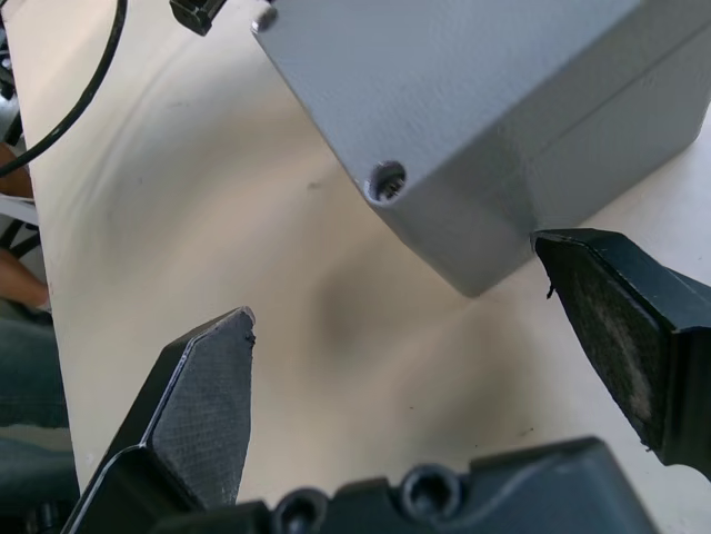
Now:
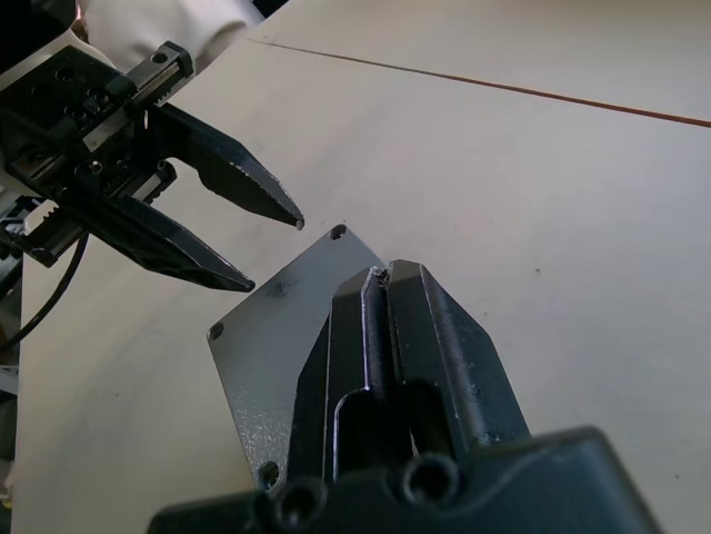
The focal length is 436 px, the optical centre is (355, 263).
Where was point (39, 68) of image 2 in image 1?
out of view
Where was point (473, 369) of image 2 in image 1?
on the gripper
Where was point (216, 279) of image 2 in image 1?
moved
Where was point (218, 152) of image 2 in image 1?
out of view
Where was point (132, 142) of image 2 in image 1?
out of view
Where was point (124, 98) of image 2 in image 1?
out of view
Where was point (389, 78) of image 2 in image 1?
out of view
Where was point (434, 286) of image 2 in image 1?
on the gripper
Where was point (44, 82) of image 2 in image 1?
out of view
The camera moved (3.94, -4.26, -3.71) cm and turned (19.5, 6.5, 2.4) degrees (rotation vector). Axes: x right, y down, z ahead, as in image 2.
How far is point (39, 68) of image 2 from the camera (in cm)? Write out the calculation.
Match in image 1: out of view, so can't triangulate
Depth ≈ 13.6 cm
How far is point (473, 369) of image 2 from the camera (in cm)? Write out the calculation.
Match in image 1: it moves with the camera, so can't triangulate
Depth ≈ 6.2 cm
